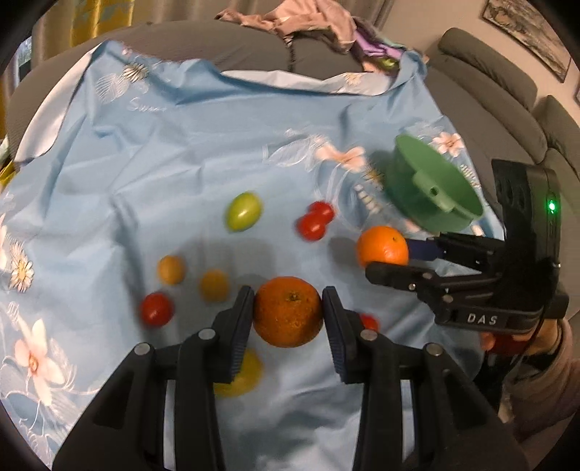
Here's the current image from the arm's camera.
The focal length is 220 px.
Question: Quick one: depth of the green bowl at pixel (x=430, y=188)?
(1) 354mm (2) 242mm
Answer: 2

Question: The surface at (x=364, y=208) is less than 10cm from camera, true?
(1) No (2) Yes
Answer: 1

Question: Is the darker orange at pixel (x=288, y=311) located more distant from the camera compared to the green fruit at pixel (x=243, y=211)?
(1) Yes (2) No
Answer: 2

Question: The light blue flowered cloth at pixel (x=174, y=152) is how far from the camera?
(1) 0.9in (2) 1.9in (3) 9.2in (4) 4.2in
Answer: 3

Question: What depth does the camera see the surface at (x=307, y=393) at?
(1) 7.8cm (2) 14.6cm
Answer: 2

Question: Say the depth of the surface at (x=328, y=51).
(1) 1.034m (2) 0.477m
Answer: 2

